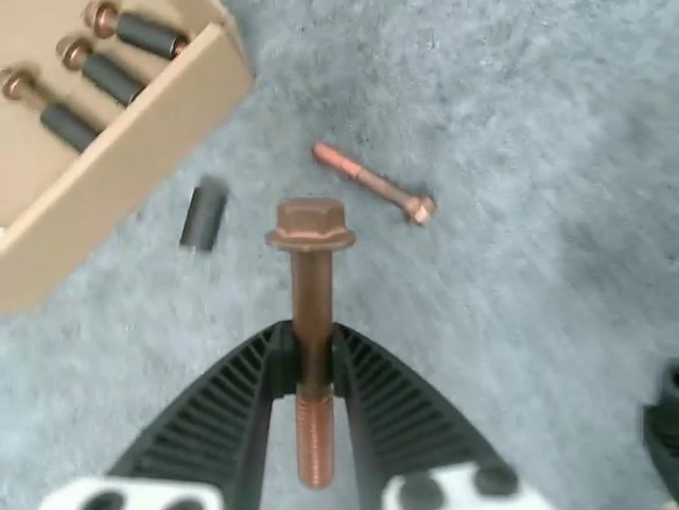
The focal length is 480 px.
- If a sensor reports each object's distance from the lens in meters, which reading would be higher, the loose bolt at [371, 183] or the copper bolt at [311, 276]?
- The loose bolt.
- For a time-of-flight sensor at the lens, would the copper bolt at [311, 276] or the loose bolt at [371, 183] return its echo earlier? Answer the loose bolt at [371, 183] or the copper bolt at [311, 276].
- The copper bolt.
